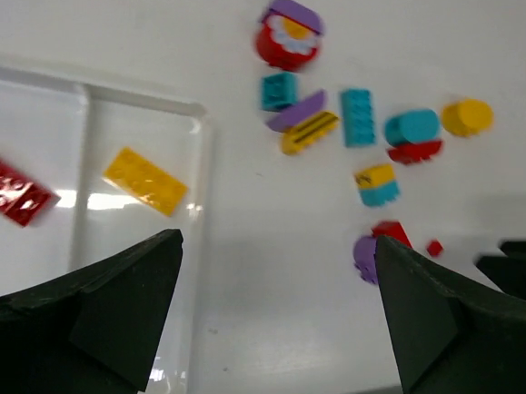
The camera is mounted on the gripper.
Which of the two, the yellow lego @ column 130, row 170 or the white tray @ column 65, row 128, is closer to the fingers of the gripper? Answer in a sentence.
Among the yellow lego @ column 130, row 170 and the white tray @ column 65, row 128, the end effector's fingertips are closer to the yellow lego.
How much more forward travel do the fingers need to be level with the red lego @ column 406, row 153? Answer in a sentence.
The forward offset of the red lego @ column 406, row 153 from the gripper's fingertips along the tool axis is 8.8 inches.
